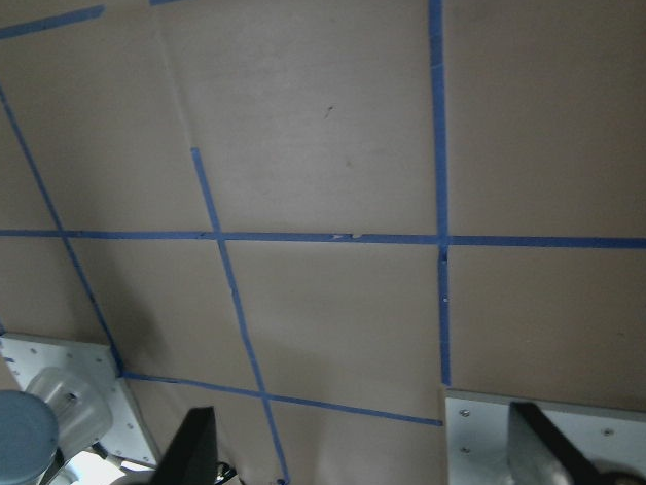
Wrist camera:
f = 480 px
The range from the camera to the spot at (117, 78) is 48 cm.
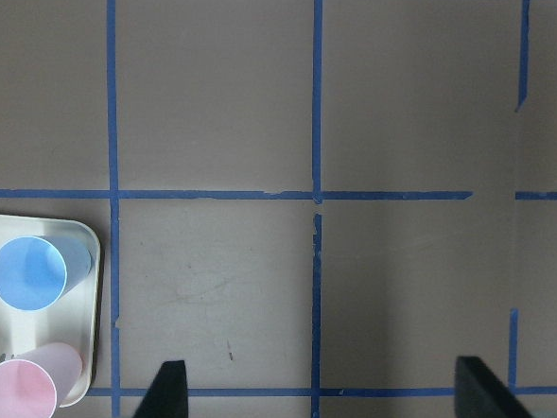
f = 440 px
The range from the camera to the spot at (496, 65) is 52 cm.
